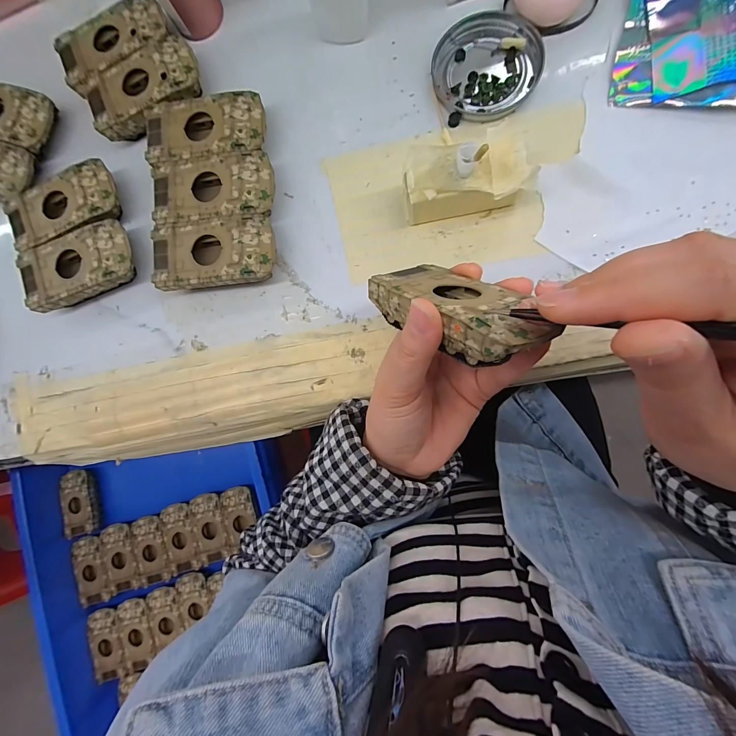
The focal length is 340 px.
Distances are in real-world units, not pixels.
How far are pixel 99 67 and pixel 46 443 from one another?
324 millimetres

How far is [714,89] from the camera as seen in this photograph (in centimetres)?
22.7

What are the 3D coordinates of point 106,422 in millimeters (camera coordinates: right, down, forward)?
(-220, 46, 282)

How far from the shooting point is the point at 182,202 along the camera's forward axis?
26.3 cm

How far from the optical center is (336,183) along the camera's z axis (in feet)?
0.887

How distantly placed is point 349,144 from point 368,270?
0.105 metres

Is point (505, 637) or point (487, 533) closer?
point (505, 637)

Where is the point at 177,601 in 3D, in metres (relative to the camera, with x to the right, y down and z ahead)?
(-0.283, 0.347, 0.497)

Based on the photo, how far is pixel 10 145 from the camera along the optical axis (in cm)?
29.0

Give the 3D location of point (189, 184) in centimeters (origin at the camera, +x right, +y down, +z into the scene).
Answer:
(-14.1, -14.4, 26.4)

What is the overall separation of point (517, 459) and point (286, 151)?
317 mm

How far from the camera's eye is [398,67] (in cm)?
27.0

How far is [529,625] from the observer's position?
0.155 metres

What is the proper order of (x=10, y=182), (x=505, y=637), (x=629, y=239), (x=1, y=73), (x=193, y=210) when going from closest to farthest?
1. (x=505, y=637)
2. (x=629, y=239)
3. (x=193, y=210)
4. (x=10, y=182)
5. (x=1, y=73)

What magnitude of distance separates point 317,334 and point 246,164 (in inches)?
5.55

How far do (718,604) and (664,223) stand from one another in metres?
0.229

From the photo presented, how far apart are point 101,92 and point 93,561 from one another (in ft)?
2.001

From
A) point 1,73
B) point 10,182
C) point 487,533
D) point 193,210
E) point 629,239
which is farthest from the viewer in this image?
point 1,73

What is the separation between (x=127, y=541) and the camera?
1.675ft

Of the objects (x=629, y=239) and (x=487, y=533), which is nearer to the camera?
(x=487, y=533)

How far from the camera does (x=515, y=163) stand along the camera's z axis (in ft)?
0.717

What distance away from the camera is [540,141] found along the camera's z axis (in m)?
0.249

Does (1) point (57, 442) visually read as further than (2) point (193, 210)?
Yes
